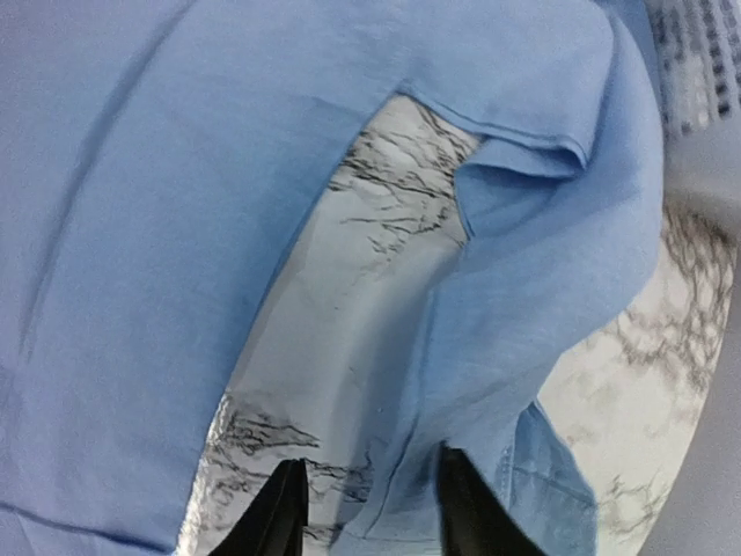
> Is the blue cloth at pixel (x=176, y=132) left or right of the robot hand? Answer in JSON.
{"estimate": "left"}
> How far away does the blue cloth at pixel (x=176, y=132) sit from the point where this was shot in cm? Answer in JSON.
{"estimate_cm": 14.0}
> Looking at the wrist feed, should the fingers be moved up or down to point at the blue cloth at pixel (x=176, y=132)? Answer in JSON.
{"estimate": "up"}
